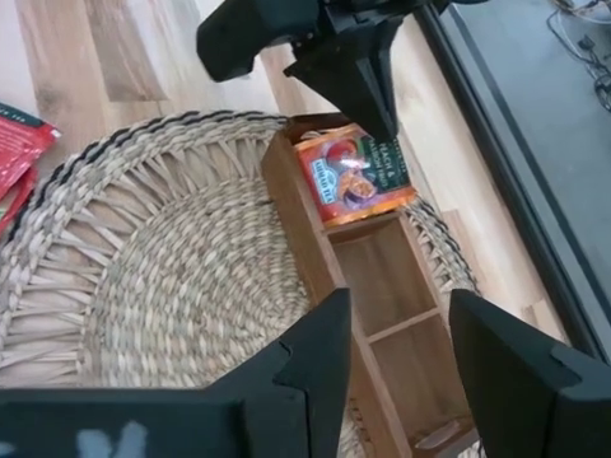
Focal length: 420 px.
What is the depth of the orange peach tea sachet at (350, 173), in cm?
31.4
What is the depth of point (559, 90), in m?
2.325
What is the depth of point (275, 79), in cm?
38.3
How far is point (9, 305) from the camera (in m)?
0.230
